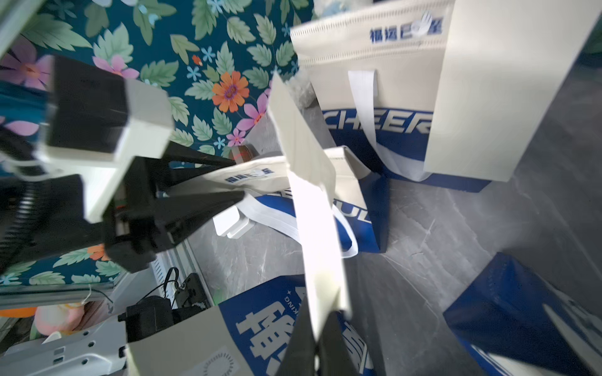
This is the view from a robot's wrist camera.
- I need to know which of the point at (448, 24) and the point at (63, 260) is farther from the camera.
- The point at (63, 260)
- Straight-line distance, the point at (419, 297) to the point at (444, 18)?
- 31.5 cm
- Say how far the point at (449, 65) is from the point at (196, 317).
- 29.6 cm
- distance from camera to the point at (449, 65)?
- 14.7 cm
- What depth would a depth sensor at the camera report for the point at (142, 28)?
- 39.7 cm
